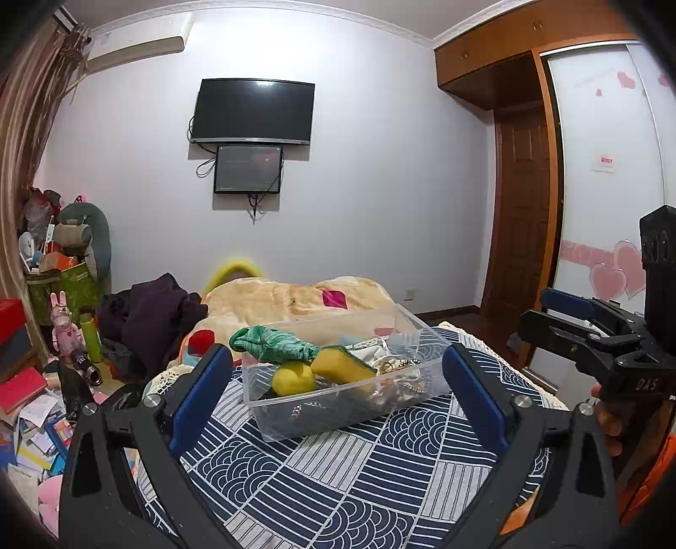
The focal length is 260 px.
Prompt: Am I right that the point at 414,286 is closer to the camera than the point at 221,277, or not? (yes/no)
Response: No

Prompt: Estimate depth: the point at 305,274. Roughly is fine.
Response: 1.7 metres

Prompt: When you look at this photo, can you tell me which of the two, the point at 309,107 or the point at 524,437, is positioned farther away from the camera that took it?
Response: The point at 309,107

